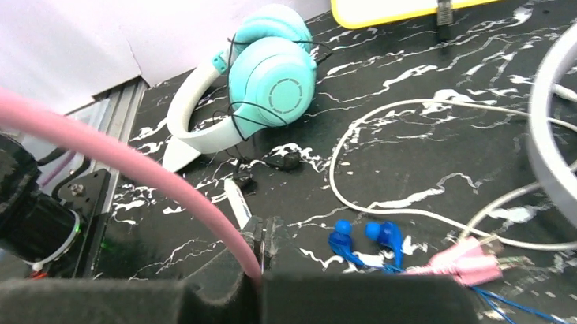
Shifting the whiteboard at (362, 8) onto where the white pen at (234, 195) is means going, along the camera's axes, 13.2 centimeters left, 20.6 centimeters down and 7.0 centimeters back.
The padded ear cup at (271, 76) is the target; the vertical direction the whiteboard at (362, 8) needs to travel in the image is down.
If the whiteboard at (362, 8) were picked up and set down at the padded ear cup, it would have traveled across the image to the left.
